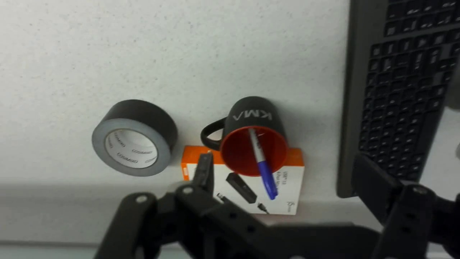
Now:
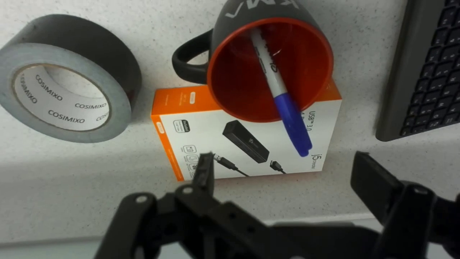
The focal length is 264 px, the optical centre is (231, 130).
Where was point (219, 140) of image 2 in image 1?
[223, 184]
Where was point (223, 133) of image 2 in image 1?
[226, 179]
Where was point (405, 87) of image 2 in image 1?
[349, 162]
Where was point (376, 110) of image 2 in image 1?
[334, 174]
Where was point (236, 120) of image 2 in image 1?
[235, 172]
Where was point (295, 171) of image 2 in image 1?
[276, 212]
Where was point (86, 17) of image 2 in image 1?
[152, 102]
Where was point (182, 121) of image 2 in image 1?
hidden
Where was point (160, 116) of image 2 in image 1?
[186, 164]
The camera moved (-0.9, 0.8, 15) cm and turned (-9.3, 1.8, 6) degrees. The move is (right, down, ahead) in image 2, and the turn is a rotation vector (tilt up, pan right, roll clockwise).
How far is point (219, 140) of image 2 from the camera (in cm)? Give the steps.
Match in image 1: (223, 184)
Lens distortion: small
Without the rotation = (223, 184) rotated by (9.3, -1.8, -6) degrees = (218, 141)
Parallax in x = 218 − 219 = -1 px, too small to triangulate
Depth by eye ≈ 29.8 cm
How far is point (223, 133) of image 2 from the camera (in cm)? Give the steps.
Match in image 1: (226, 179)
Lens distortion: small
Without the rotation = (226, 179) rotated by (9.3, -1.8, -6) degrees = (221, 136)
Parallax in y = 136 − 133 = 3 px, too small to triangulate
Depth by eye ≈ 28.9 cm
